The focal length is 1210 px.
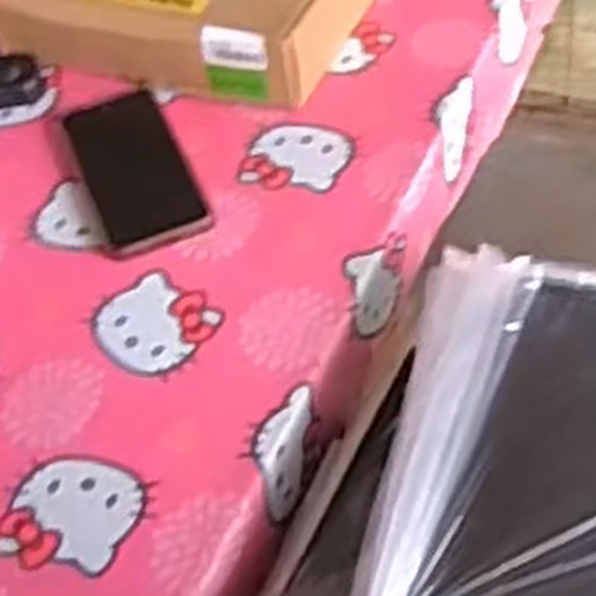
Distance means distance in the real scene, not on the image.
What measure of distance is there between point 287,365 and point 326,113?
0.25 metres

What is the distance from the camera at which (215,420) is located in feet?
2.49

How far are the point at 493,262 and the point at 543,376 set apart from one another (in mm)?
89

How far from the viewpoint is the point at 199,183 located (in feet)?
2.95

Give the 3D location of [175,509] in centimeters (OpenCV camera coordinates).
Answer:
(-7.0, 12.3, 72.2)

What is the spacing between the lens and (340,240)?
847mm

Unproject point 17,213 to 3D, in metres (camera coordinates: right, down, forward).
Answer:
(-0.207, -0.064, 0.922)

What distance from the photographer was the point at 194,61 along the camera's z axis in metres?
0.97

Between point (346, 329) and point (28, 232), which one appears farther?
point (28, 232)

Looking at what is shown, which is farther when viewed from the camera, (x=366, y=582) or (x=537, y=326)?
(x=537, y=326)

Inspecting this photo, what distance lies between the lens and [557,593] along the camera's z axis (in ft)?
1.94

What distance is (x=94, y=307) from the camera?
842 millimetres

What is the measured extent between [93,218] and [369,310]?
219 mm

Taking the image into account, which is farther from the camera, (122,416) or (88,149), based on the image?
(88,149)

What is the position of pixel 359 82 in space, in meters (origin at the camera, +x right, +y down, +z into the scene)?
(0.049, -0.175, 0.970)

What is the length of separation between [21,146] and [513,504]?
523 millimetres

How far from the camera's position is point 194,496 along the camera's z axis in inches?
28.51

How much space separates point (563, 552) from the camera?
60.9 centimetres

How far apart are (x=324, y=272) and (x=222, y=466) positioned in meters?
0.16

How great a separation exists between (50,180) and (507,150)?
697mm

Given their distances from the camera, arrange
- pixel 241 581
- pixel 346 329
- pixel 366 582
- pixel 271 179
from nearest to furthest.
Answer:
pixel 366 582 → pixel 241 581 → pixel 346 329 → pixel 271 179

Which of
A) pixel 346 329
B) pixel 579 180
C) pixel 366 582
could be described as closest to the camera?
pixel 366 582

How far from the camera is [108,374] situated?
0.80 meters
